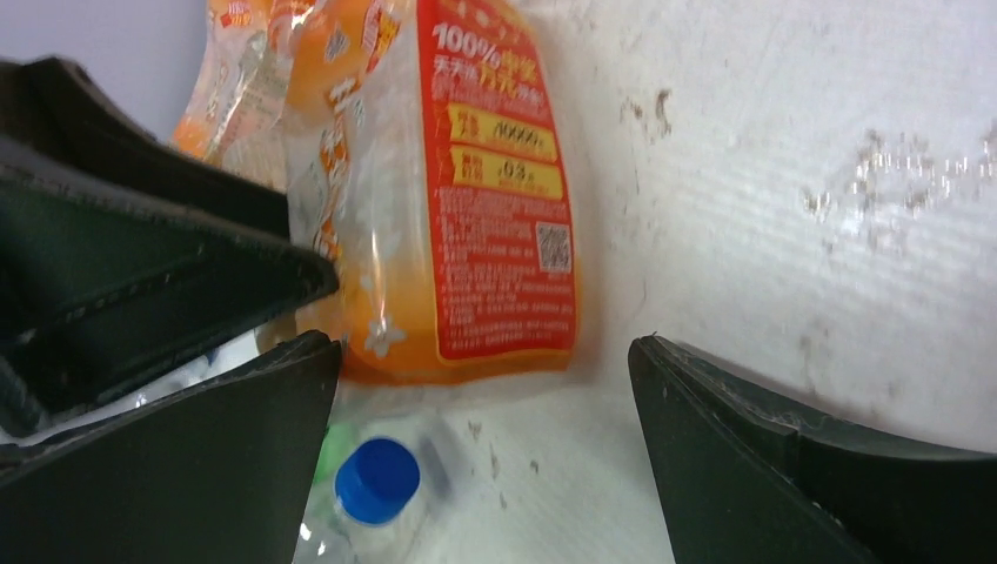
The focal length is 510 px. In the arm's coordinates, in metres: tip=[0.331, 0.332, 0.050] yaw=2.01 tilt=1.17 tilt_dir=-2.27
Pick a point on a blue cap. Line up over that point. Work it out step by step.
Blue cap: at (375, 487)
Going straight down, the gripper lands at: (484, 343)
Gap right in the image ~ -0.065 m
Gap up in the image ~ -0.054 m
Image right, in the arm's axes = (cos(yaw), sin(yaw)) = (cos(2.01), sin(2.01)) = (-0.425, 0.905)
Image up, in the arm's axes = (-sin(yaw), cos(yaw)) = (-0.905, -0.425)
Move = gap right * image right + gap up * image up = -0.065 * (-0.425, 0.905) + (-0.054) * (-0.905, -0.425) = (0.076, -0.036) m
Target = tip + move = (0.331, 0.332) + (0.076, -0.036) = (0.407, 0.296) m
Length of the move = sqrt(0.076**2 + (-0.036)**2) = 0.084 m
Lined up to begin with (within 0.02 m)? 0.084 >= 0.02, so no
